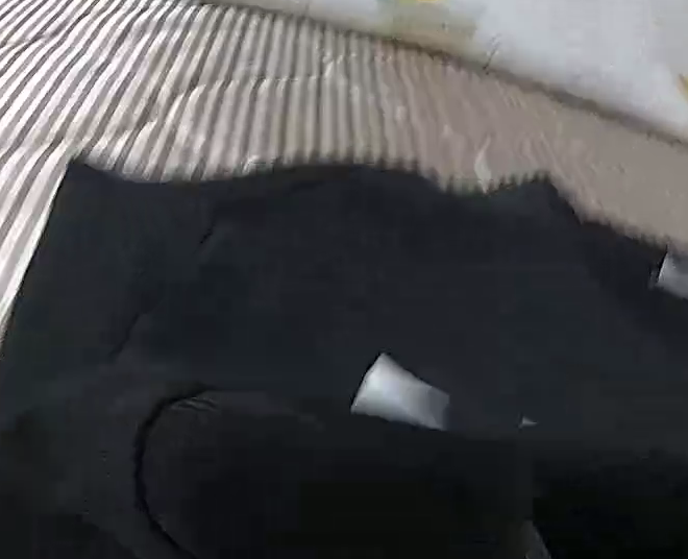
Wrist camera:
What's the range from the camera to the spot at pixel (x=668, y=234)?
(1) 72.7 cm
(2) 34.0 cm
(2) 34.0 cm
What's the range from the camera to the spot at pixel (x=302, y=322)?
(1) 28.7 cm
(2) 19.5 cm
(2) 19.5 cm
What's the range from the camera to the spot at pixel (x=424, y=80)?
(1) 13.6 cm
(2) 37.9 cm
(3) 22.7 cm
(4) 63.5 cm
(2) 37.9 cm
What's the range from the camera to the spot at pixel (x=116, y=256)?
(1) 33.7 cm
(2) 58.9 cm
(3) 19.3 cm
(3) 19.3 cm
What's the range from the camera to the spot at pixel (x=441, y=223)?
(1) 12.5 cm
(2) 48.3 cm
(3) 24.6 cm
(3) 24.6 cm
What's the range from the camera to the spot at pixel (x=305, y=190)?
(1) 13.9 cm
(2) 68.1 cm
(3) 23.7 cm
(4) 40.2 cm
(3) 23.7 cm
